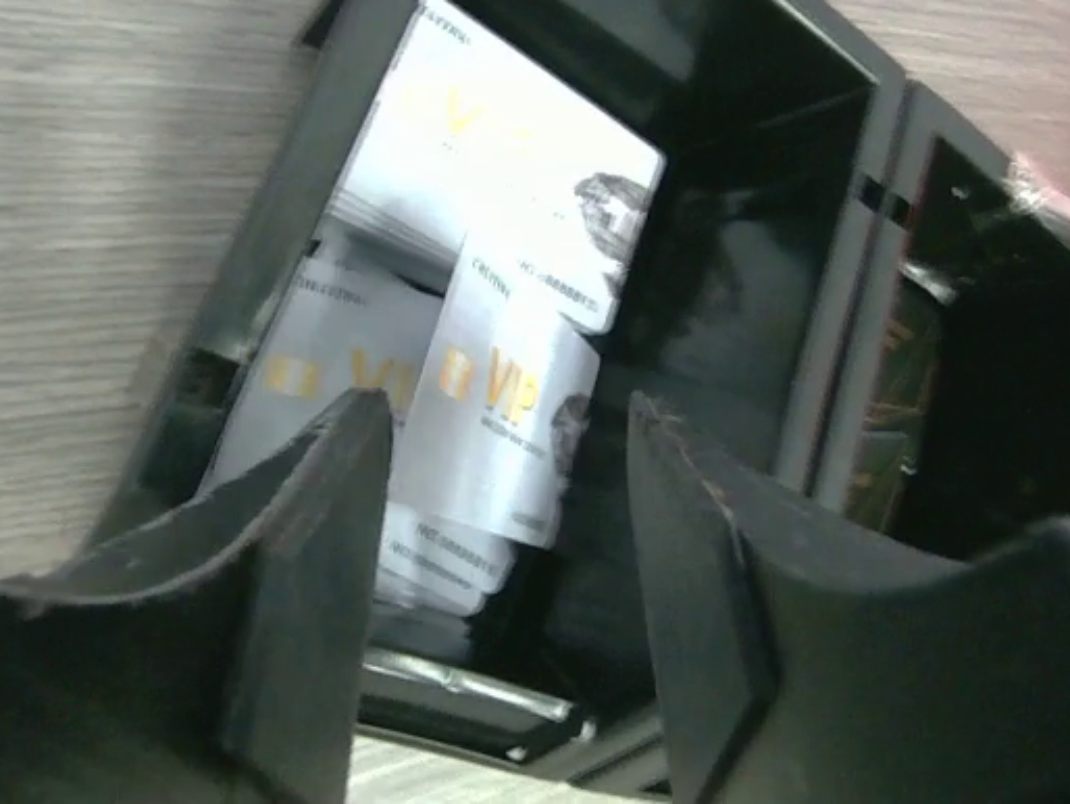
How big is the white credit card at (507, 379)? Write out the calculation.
True size: about 6.2 cm
Endpoints: (467, 525), (534, 284)
Size in pixels = sqrt((534 - 467)^2 + (525 - 284)^2) = 250 px
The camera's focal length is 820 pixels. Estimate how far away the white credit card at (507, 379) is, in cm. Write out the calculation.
Distance = focal length * true size / size in pixels = 820 * 6.2 / 250 = 20.3 cm
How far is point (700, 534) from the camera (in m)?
0.088
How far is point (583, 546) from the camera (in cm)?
20.2
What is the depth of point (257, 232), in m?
0.120
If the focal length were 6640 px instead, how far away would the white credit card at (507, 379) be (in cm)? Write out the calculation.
Distance = focal length * true size / size in pixels = 6640 * 6.2 / 250 = 164.7 cm
